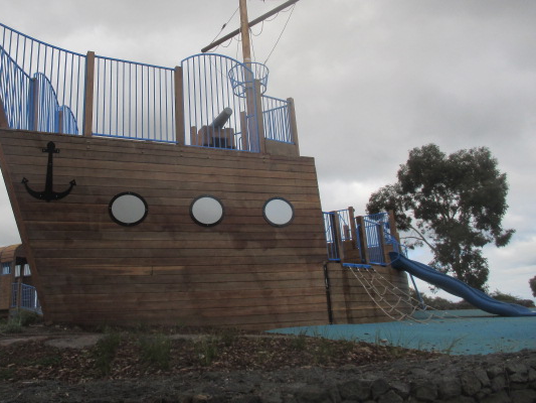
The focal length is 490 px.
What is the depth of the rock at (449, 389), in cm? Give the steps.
Edge pixels: (449, 376), (449, 399)
Actual span ≈ 21.3 cm
Span in the image = 399 − 376 = 23 px
Depth = focal length × actual span / span in the image = 490 × 21.3 / 23 = 453.8 cm
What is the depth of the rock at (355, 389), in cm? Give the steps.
Edge pixels: (338, 389), (371, 391)
Actual span ≈ 29.4 cm
Span in the image = √((371 − 338)² + (391 − 389)²) = 33 px
Depth = focal length × actual span / span in the image = 490 × 29.4 / 33 = 436.5 cm
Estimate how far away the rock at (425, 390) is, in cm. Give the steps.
Edge pixels: (410, 396), (438, 396)
Actual span ≈ 24.9 cm
Span in the image = 438 − 410 = 28 px
Depth = focal length × actual span / span in the image = 490 × 24.9 / 28 = 435.8 cm
